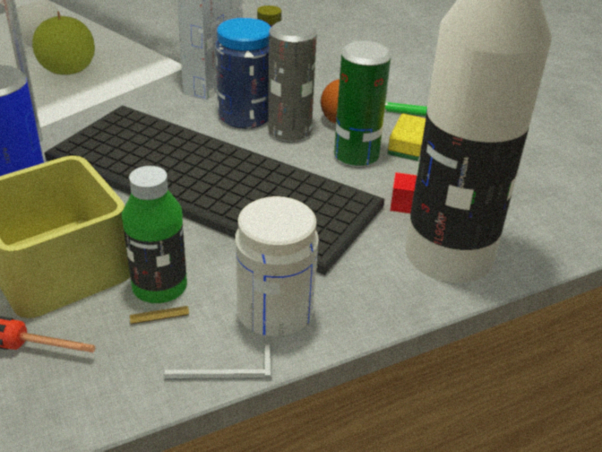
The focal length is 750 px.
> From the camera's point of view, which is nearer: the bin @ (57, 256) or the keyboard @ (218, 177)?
bin
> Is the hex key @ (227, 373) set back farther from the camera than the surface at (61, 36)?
no
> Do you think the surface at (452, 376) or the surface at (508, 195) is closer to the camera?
surface at (508, 195)
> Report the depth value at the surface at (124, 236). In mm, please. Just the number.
666
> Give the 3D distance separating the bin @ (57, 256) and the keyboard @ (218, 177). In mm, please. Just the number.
220
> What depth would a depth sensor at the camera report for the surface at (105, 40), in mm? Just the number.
1064
